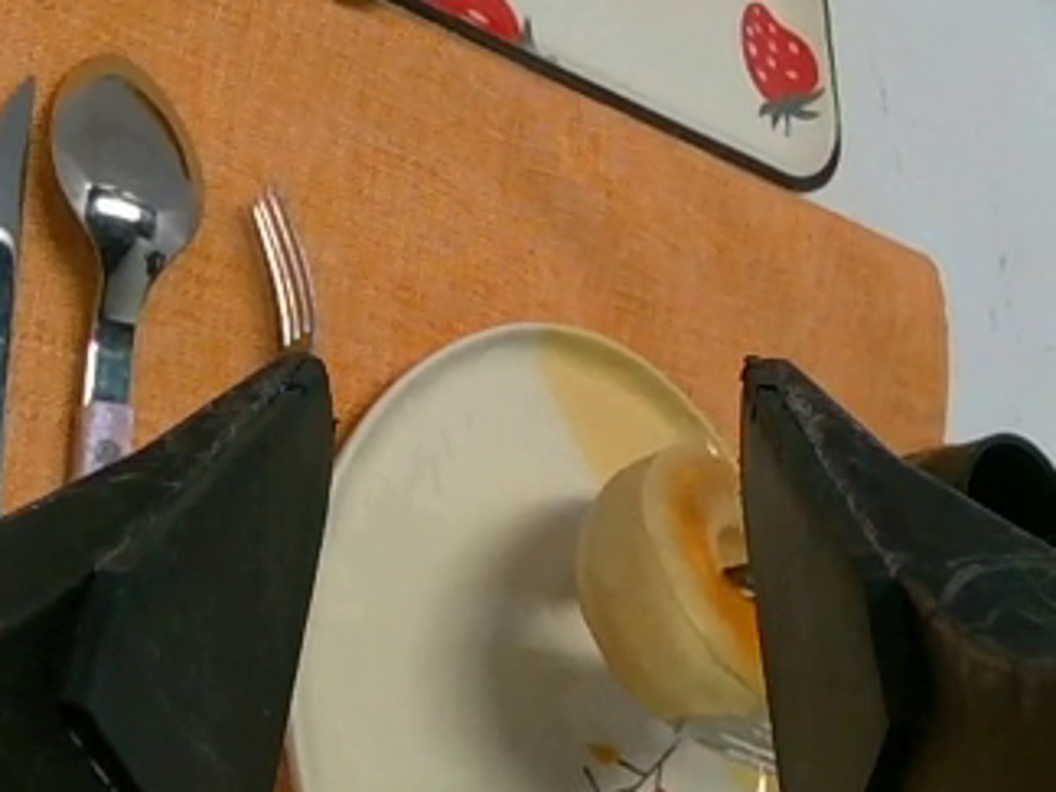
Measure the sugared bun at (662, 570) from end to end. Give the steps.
Real size ≈ 7.0 cm
Edges: (648, 461), (681, 719)
Size in pixels = √((681 − 648)² + (719 − 461)²) = 260 px
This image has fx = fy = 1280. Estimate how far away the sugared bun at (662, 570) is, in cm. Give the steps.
Depth = focal length × real size ÷ size in pixels = 1280 × 7.0 ÷ 260 = 34.5 cm
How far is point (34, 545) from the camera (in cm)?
8.8
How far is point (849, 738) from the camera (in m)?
0.085
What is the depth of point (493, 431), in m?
0.392
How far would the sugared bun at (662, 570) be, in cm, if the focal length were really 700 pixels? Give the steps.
Depth = focal length × real size ÷ size in pixels = 700 × 7.0 ÷ 260 = 18.8 cm
